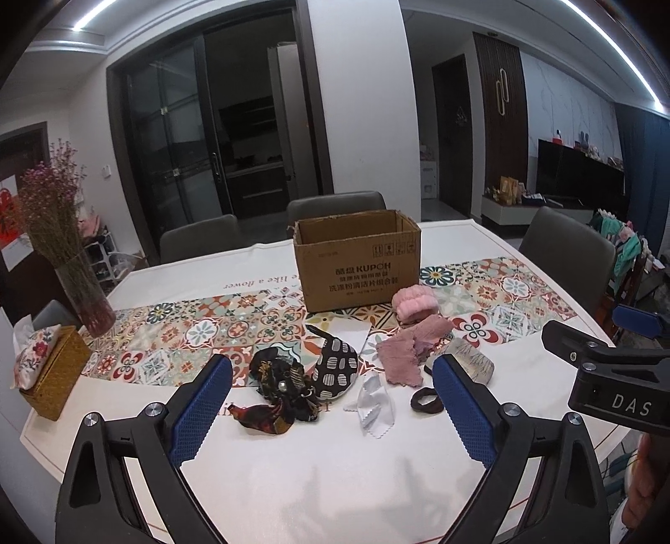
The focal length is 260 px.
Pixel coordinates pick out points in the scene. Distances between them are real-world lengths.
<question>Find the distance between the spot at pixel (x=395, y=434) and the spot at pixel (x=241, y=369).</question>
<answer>27.6 cm</answer>
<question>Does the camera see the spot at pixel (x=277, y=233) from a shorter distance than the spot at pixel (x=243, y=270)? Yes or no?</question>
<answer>No</answer>
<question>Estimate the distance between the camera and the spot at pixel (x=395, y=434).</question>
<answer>28.7 cm</answer>
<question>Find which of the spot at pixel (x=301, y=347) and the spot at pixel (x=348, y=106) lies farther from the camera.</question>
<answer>The spot at pixel (x=348, y=106)</answer>
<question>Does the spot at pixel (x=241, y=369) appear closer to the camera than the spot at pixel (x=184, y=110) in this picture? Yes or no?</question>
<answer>Yes</answer>
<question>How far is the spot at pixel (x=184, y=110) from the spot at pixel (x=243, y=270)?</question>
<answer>148.0 cm</answer>
